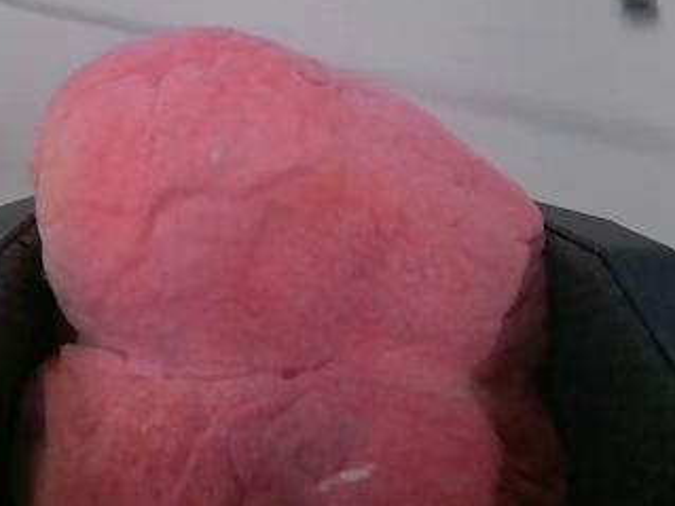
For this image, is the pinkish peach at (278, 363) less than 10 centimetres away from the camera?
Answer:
Yep
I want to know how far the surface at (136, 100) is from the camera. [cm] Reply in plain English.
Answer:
As far as I can tell, the surface at (136, 100) is 7.4 centimetres from the camera.
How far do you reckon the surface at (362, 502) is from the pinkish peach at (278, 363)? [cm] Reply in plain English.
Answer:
The distance of the surface at (362, 502) from the pinkish peach at (278, 363) is about 1.2 centimetres.
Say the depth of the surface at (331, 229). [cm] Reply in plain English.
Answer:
The distance from the camera to the surface at (331, 229) is 7.2 centimetres.
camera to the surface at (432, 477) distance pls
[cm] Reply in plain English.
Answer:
The camera's distance to the surface at (432, 477) comes out to 7.0 centimetres.
